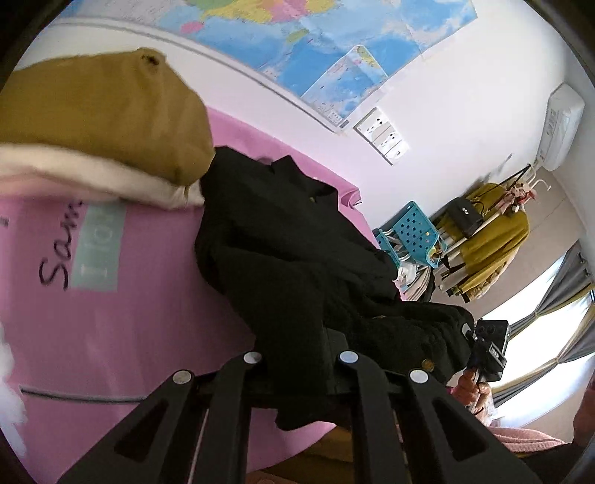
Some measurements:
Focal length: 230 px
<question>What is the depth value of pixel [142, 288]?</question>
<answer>7.0 inches.</answer>
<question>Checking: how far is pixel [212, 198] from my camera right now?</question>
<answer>10.1 inches.</answer>
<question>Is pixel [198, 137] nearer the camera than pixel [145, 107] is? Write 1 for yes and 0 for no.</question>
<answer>0</answer>
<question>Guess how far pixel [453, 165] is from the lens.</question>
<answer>32.2 inches.</answer>
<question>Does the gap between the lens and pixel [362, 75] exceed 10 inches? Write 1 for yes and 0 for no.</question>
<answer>1</answer>
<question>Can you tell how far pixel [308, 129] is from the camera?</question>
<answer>20.3 inches.</answer>
